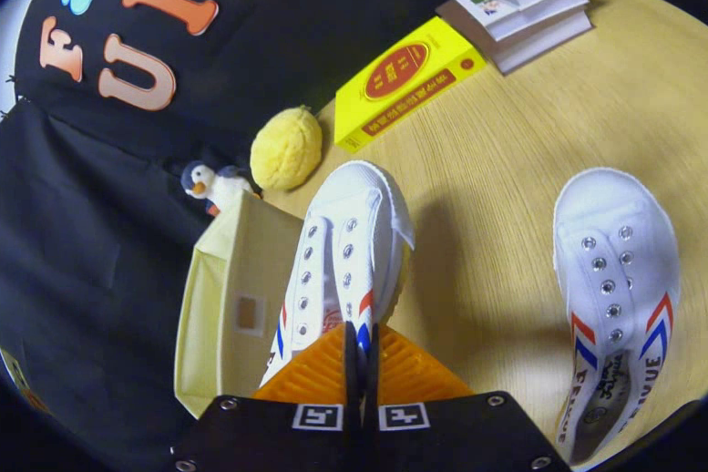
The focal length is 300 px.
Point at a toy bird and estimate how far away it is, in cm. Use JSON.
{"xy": [219, 186], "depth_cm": 69.7}
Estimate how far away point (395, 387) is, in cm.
8.5
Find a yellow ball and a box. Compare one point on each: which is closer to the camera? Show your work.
Yellow ball: pixel (288, 140), depth ≈ 50.3 cm
Box: pixel (429, 61), depth ≈ 37.3 cm
Depths: 37.3 < 50.3
Closer to the camera: box
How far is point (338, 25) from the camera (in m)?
0.57
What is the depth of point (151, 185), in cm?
101.1
